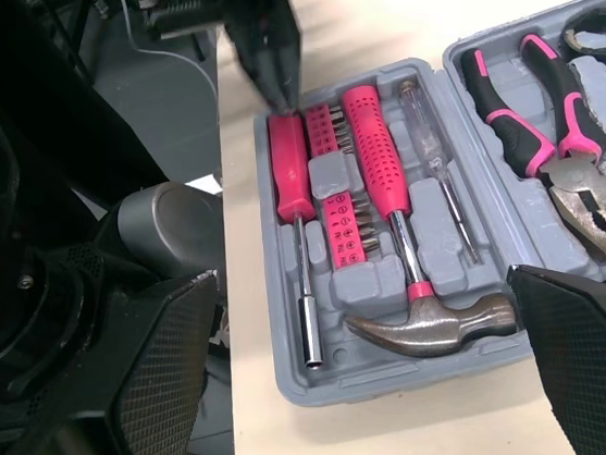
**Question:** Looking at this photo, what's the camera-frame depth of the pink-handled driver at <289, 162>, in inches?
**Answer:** Around 10.0 in

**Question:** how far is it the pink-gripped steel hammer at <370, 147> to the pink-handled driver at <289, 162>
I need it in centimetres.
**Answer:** Around 4.8 cm

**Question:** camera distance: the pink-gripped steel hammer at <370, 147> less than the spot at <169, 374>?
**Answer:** No

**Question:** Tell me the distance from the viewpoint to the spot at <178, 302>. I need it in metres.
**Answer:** Around 0.078 m

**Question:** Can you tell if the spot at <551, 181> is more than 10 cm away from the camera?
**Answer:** Yes

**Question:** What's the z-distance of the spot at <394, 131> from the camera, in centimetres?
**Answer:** Around 25.8 cm

